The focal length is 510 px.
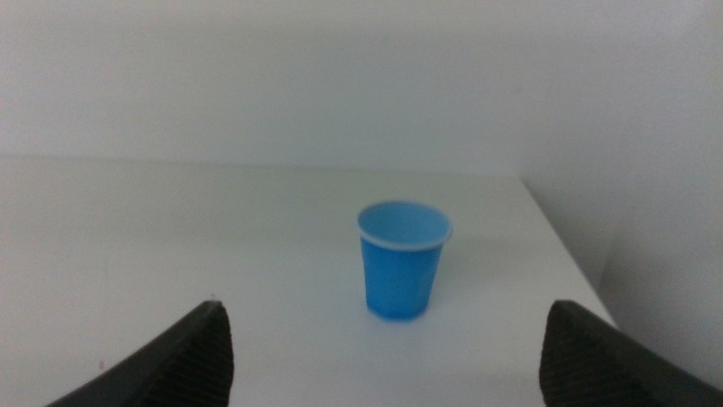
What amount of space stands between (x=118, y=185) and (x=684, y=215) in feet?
2.078

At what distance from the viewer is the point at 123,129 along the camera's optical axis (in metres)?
0.627

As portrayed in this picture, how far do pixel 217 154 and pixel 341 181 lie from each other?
16.1 centimetres

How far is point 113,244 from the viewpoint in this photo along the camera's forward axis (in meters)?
0.472

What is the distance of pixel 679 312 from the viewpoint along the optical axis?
0.565 m

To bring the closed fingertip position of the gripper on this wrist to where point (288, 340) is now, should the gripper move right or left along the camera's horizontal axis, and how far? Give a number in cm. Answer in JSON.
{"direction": "left", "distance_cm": 5.4}

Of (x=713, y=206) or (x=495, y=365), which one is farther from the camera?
(x=713, y=206)

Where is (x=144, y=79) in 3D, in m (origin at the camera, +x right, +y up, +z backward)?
(-0.245, 0.147, -0.598)

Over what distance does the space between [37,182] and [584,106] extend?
645mm

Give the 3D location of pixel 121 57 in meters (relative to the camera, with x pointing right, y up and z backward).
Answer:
(-0.265, 0.170, -0.585)

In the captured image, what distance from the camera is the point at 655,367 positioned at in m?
0.085

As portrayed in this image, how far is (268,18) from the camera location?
0.565 metres

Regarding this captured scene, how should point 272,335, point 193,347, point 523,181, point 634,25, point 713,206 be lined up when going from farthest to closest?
point 523,181 > point 634,25 > point 713,206 > point 272,335 > point 193,347

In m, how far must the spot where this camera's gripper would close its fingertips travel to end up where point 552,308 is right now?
0.039

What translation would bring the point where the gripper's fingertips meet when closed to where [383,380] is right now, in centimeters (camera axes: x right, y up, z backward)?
(1.2, -8.2, -21.6)

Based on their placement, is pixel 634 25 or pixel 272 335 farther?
pixel 634 25

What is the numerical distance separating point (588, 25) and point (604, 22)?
0.018 m

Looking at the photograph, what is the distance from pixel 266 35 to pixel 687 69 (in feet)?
1.512

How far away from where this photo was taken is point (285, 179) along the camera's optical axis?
0.622 meters

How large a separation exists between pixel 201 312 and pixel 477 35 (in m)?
0.539

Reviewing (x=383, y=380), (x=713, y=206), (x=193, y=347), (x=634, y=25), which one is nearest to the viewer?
(x=193, y=347)

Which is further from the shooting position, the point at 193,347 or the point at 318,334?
the point at 318,334

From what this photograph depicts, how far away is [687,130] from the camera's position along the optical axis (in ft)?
1.822

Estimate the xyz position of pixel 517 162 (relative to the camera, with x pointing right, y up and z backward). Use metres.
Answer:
(0.207, 0.055, -0.645)

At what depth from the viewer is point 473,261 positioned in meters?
0.470

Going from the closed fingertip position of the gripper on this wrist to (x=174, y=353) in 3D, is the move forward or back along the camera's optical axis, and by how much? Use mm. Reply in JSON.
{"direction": "back", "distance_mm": 29}

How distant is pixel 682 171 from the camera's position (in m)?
0.561
